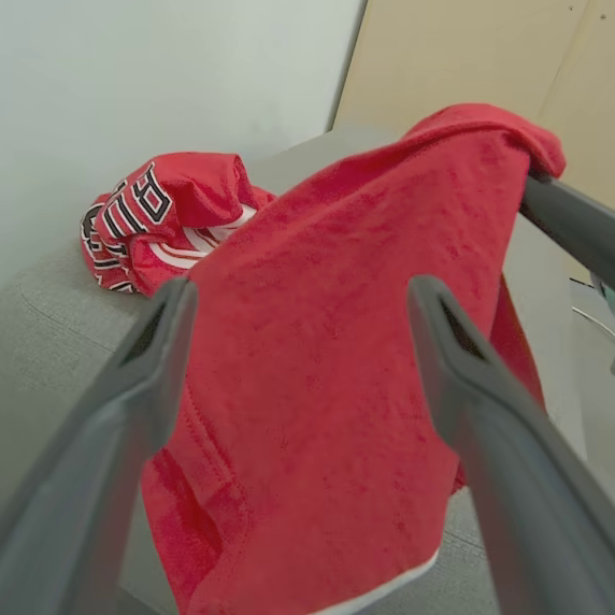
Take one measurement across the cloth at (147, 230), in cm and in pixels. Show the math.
Physical size: about 16.5 cm
Edge pixels: (92, 271), (241, 162)
Apparent size = sqrt((241 - 92)^2 + (271 - 162)^2) = 185 px
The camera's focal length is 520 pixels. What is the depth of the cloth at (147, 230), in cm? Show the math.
Depth = focal length * physical size / apparent size = 520 * 16.5 / 185 = 46.4 cm
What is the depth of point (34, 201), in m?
0.747
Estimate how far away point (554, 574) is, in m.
0.056
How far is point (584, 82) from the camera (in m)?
1.450
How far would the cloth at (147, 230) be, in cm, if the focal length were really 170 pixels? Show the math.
Depth = focal length * physical size / apparent size = 170 * 16.5 / 185 = 15.2 cm
